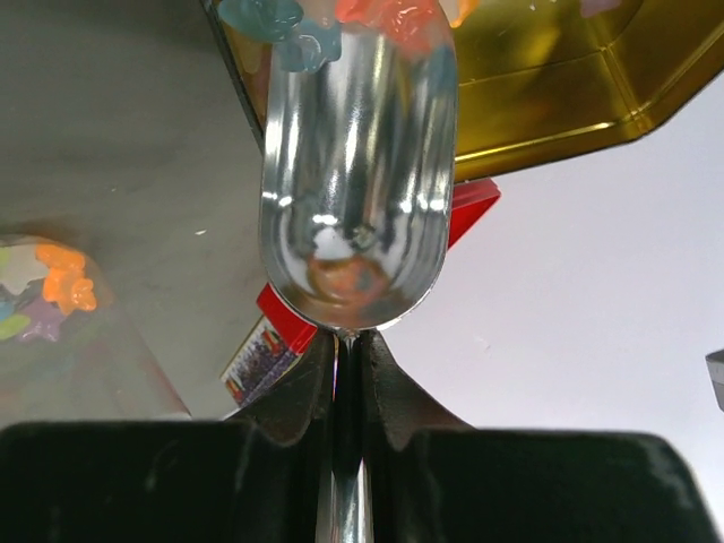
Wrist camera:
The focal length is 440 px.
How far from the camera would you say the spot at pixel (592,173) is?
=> 0.490 m
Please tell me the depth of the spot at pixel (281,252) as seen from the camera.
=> 0.120 m
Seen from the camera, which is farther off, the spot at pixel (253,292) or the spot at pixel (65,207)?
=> The spot at pixel (253,292)
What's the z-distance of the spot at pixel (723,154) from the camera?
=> 0.425 m
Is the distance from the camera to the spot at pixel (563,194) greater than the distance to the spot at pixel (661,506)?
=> Yes
